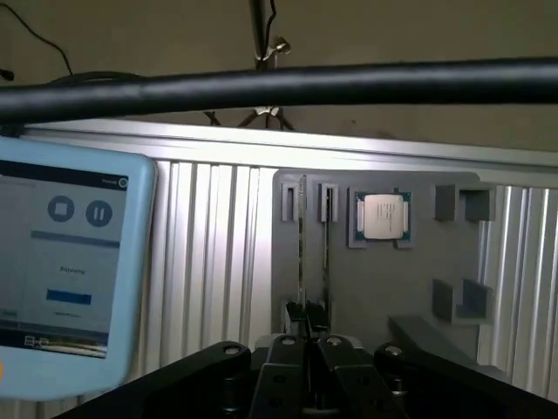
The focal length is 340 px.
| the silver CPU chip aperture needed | 0.049 m |
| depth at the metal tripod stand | 0.514 m |
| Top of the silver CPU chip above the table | 0.022 m |
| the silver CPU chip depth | 0.327 m |
